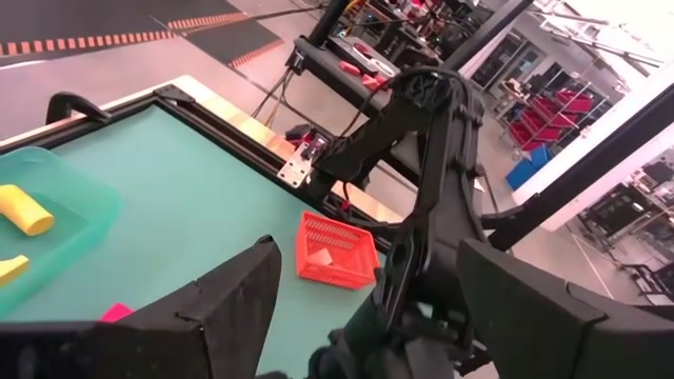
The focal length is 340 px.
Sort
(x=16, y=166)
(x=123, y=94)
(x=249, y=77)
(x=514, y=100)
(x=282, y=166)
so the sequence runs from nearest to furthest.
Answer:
(x=16, y=166) → (x=282, y=166) → (x=123, y=94) → (x=249, y=77) → (x=514, y=100)

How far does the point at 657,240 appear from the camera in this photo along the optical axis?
4.21 meters

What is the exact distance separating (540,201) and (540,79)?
5.26 meters

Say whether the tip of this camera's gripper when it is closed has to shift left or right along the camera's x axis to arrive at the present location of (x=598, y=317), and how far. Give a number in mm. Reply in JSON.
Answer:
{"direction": "right", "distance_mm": 35}

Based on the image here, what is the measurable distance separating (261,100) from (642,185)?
4883 mm

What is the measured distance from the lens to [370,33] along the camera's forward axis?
359.8 centimetres

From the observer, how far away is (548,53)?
4771 mm

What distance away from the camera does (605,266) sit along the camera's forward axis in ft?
13.96

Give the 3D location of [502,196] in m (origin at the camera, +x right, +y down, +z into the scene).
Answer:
(1.968, 0.045, 4.105)

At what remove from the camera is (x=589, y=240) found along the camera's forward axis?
4662mm

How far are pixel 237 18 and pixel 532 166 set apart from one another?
399.4cm

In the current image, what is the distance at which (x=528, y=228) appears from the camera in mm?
641

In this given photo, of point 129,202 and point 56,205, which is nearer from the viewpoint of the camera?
point 56,205

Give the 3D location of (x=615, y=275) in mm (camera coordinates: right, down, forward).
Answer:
(3445, 1035, 4214)

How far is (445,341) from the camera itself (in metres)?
0.26

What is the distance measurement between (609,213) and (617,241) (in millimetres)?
388

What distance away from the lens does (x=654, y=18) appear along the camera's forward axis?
3.69 metres

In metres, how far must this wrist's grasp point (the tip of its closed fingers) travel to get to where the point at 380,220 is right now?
0.73

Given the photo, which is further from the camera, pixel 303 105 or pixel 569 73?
pixel 569 73

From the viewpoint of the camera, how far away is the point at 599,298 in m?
0.07

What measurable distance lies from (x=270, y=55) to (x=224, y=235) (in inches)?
129.37

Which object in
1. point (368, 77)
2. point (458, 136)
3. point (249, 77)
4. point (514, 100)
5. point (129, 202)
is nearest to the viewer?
point (458, 136)

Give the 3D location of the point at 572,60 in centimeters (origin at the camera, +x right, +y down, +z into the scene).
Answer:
(319.4, -181.6, 463.5)

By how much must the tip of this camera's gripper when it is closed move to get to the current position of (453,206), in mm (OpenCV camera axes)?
(86, -7, 178)

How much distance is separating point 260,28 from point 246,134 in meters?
3.54

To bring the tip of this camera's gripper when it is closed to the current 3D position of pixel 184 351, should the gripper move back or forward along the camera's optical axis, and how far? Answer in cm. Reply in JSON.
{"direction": "back", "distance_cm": 5.7}

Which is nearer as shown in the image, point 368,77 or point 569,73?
point 368,77
